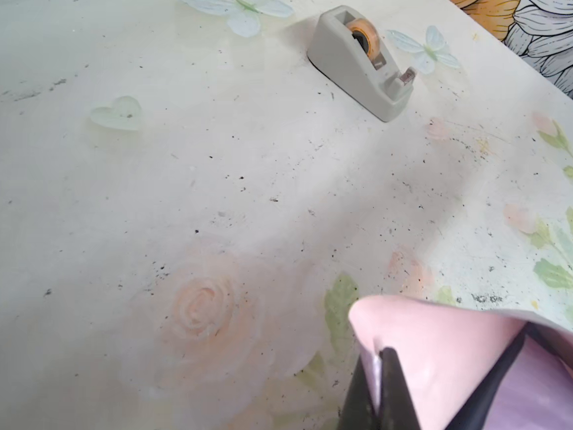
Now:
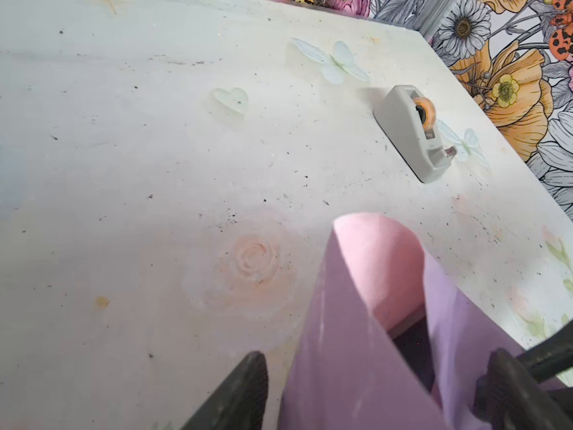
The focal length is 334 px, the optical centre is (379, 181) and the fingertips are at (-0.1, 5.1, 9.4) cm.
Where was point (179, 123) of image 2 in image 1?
[56, 180]
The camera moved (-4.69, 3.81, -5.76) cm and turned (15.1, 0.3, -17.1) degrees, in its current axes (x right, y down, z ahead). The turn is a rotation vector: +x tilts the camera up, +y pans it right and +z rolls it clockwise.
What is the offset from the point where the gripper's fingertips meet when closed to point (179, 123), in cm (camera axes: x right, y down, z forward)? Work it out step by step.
Same point in image 1: (56, 180)
Lens distortion: small
Corrected for the turn = (56, 180) rotated by (-15.1, -0.3, 17.1) degrees = (56, 171)
Parallax in x = 56 - 179 = -123 px
Pixels from centre = 56 - 379 = -323 px
Depth = (focal length * move right - pixels from centre * move ahead) / parallax = (334 * (-4.69) - (-323) * (-5.76)) / (-123) = (-1566.46 - 1860.48) / (-123) = -3426.94 / (-123) = 27.9 cm
Right of the camera: about -16.7 cm
Down from the camera: about -4.4 cm
Offset = (right, down, depth) - fingertips = (-16.7, -4.4, 27.9) - (-0.1, 5.1, 9.4) = (-16.6, -9.5, 18.5) cm
If I closed now, would that point be between the fingertips? no
